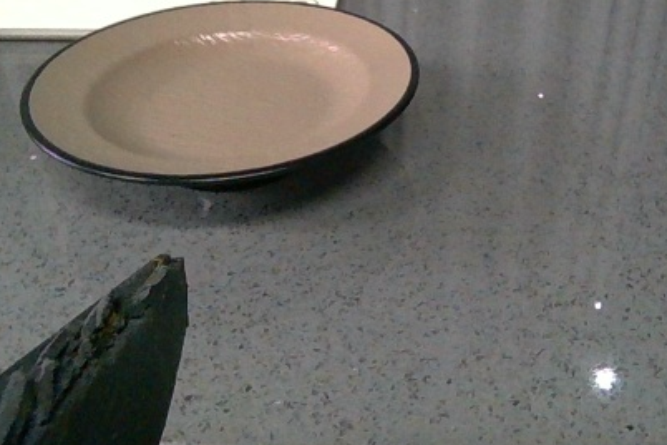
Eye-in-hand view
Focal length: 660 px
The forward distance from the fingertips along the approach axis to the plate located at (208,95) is 12 in.
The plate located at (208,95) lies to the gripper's left.
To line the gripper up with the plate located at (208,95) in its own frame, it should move 5 in left and 5 in down.
